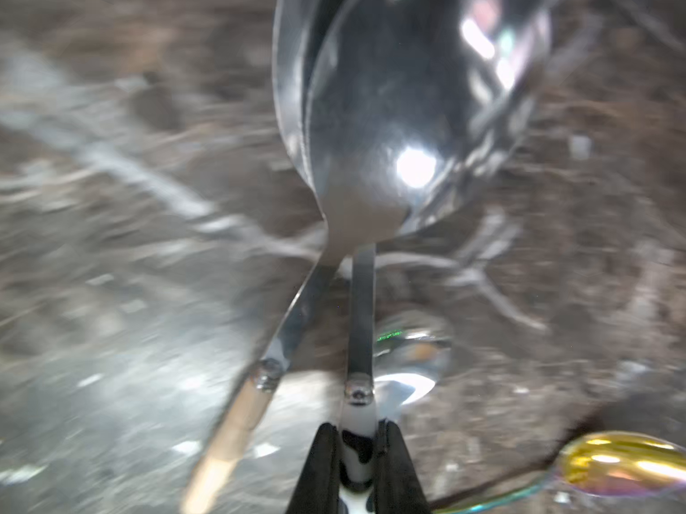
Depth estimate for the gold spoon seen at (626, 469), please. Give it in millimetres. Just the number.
130
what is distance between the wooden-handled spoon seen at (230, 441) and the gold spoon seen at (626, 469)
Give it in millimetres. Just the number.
174
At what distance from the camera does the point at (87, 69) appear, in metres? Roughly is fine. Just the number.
0.09
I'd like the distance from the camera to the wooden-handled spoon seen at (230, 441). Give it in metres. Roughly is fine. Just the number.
0.12
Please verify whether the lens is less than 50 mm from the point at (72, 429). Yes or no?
No.
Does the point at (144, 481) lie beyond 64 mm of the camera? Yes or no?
Yes.
